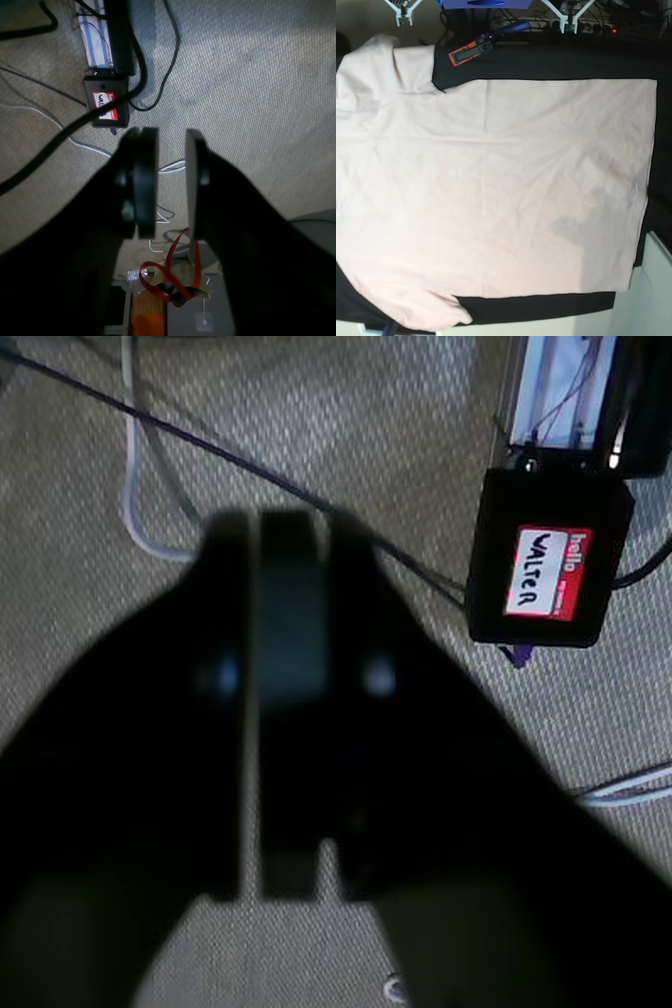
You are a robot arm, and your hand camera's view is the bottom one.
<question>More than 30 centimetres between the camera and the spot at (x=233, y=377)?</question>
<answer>yes</answer>
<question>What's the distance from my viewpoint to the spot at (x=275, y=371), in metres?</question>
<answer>0.599 metres</answer>
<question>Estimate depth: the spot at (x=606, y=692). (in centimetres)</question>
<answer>75.7 centimetres</answer>
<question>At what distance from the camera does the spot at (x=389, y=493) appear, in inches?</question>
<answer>25.6 inches</answer>
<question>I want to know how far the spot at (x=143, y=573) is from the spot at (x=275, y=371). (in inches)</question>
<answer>7.0 inches</answer>
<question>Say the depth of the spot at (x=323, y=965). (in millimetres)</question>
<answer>905 millimetres</answer>
